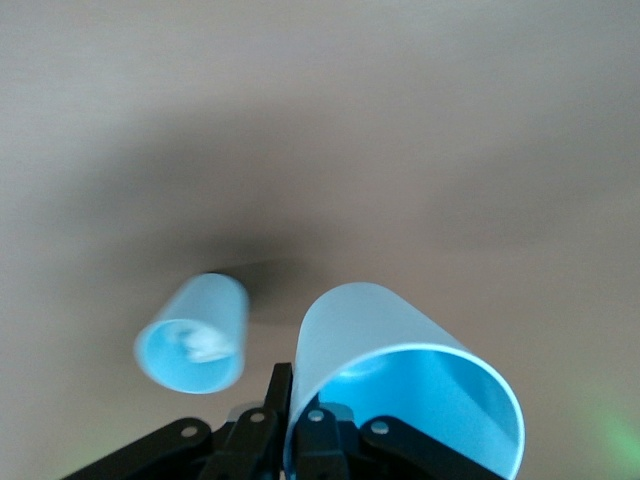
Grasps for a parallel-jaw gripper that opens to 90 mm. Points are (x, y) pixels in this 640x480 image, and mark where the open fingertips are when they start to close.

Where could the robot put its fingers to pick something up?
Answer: [[145, 309], [257, 351]]

